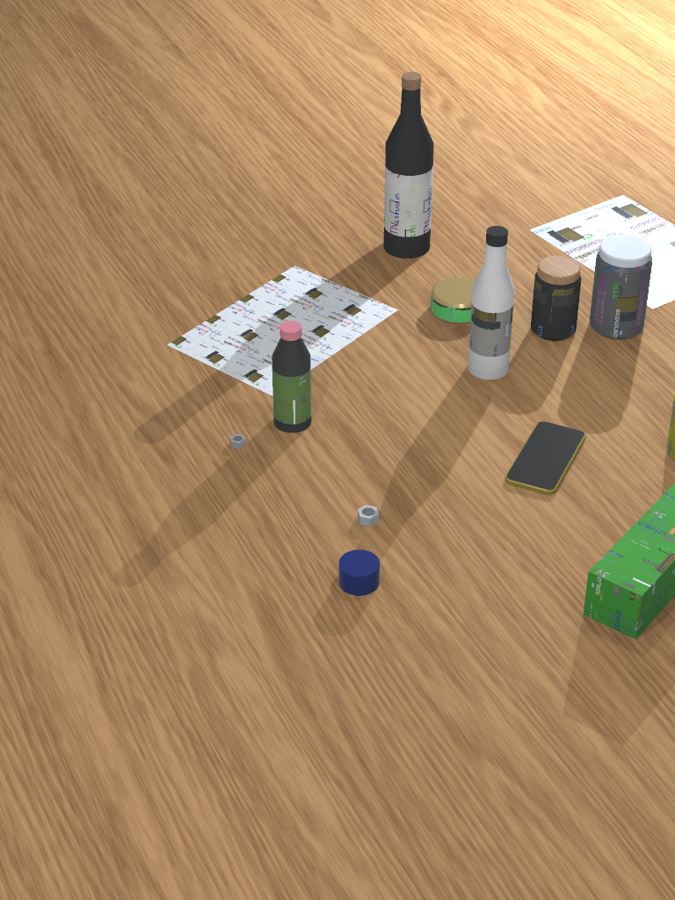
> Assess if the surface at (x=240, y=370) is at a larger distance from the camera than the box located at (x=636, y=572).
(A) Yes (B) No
A
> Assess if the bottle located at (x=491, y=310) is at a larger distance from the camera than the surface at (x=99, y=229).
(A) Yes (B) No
B
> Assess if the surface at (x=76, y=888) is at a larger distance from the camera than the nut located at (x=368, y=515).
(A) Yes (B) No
B
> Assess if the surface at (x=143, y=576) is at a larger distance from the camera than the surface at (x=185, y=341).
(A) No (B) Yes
A
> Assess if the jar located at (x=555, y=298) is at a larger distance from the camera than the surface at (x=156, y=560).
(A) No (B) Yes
B
